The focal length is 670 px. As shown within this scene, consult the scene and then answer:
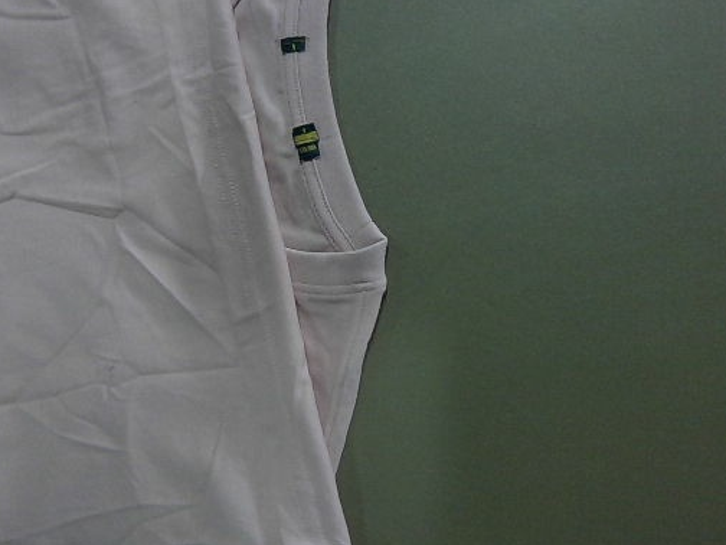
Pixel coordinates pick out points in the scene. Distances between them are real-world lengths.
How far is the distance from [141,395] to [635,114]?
279mm

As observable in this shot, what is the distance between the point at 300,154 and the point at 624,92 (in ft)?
0.504

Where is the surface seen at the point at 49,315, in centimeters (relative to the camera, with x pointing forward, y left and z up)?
(36.7, 17.3, -2.3)

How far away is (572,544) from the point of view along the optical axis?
29.8cm

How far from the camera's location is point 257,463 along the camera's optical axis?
0.336 meters

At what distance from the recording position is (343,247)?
0.326m

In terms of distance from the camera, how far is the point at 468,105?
31.1 centimetres

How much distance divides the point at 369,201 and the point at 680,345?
0.152m

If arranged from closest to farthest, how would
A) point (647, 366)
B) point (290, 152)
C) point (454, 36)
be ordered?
point (647, 366) → point (454, 36) → point (290, 152)

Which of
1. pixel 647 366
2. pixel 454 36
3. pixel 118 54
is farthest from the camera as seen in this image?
pixel 118 54

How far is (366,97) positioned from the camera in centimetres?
32.4

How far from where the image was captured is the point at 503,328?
307 millimetres

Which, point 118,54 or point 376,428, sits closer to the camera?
point 376,428

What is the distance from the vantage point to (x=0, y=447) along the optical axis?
1.220 feet

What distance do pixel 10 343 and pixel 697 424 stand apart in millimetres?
351

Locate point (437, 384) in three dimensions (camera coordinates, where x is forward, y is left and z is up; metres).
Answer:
(0.314, -0.035, -0.052)

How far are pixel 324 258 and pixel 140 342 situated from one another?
4.38 inches

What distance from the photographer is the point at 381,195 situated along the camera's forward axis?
1.056 feet

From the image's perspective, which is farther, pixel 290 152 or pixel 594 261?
pixel 290 152

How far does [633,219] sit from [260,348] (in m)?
0.186

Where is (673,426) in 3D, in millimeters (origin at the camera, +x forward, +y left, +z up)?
(288, -133, -65)

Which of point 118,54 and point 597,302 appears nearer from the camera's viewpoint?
point 597,302

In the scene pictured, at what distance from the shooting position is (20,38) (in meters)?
0.374
